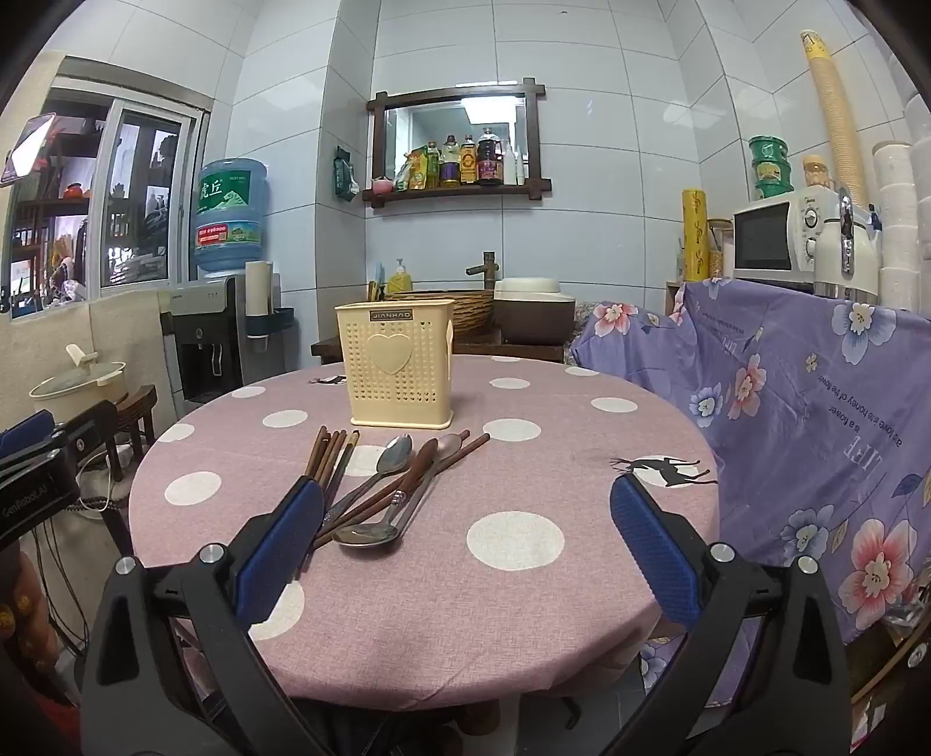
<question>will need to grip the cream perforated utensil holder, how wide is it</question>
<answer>I'd put it at 13.4 centimeters.</answer>
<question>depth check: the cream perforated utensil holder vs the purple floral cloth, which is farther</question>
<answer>It's the purple floral cloth.</answer>
